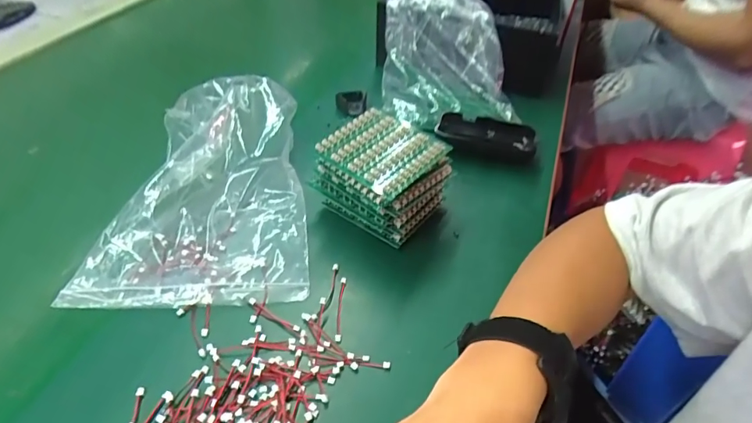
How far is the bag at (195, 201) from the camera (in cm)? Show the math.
Edges: (57, 294), (308, 294)
Physical size ≈ 21.7 cm
Size in the image = 308 − 57 = 251 px
Focal length ≈ 450 px
Depth = focal length × physical size ÷ size in the image = 450 × 21.7 ÷ 251 = 38.9 cm
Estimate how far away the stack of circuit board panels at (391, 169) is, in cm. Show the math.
Edges: (318, 141), (436, 209)
Physical size ≈ 12.1 cm
Size in the image = √((436 − 318)² + (209 − 141)²) = 136 px
Depth = focal length × physical size ÷ size in the image = 450 × 12.1 ÷ 136 = 40.0 cm
